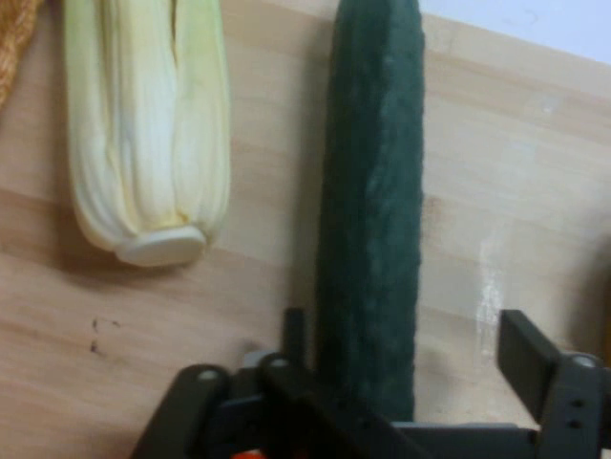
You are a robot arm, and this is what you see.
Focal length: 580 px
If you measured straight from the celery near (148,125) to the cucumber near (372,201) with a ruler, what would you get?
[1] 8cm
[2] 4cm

[1] 8cm

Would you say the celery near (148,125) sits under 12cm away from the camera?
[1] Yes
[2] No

[2] No

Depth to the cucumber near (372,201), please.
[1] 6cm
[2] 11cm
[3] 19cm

[3] 19cm

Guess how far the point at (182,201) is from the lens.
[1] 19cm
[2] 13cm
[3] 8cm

[1] 19cm

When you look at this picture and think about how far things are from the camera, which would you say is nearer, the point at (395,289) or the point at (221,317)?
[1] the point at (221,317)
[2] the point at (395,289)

[2] the point at (395,289)

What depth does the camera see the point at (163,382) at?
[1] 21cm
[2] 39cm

[1] 21cm

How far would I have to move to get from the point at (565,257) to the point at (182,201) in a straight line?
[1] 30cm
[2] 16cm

[2] 16cm

